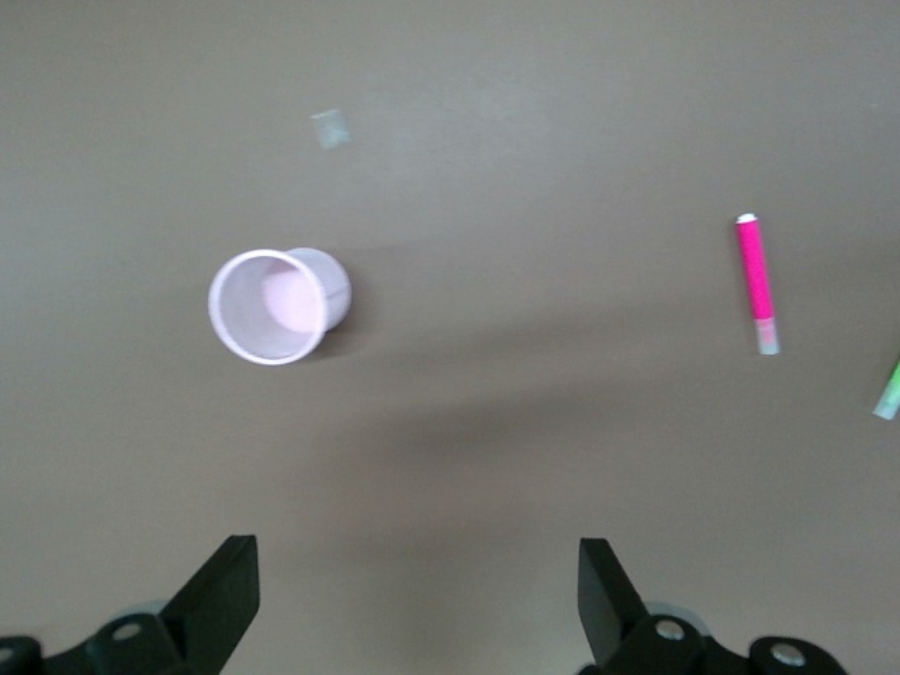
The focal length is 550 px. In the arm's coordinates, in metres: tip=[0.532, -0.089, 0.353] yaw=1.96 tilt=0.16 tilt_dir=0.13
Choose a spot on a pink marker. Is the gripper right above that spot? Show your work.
Pink marker: pixel (748, 225)
Going straight down, the gripper lands at: (458, 319)
Offset right in the image: about 0.252 m
Offset up in the image: about 0.080 m
Image right, in the arm's axes = (cos(yaw), sin(yaw)) = (cos(1.96), sin(1.96)) = (-0.379, 0.925)
Image up, in the arm's axes = (-sin(yaw), cos(yaw)) = (-0.925, -0.379)
Move = offset right * image right + offset up * image up = 0.252 * (-0.379, 0.925) + 0.080 * (-0.925, -0.379) = (-0.170, 0.203) m
Target = tip + move = (0.532, -0.089) + (-0.170, 0.203) = (0.362, 0.114) m
Length of the move = sqrt((-0.170)^2 + 0.203^2) = 0.265 m
Lined up (within 0.02 m)? 0.265 >= 0.02, so no
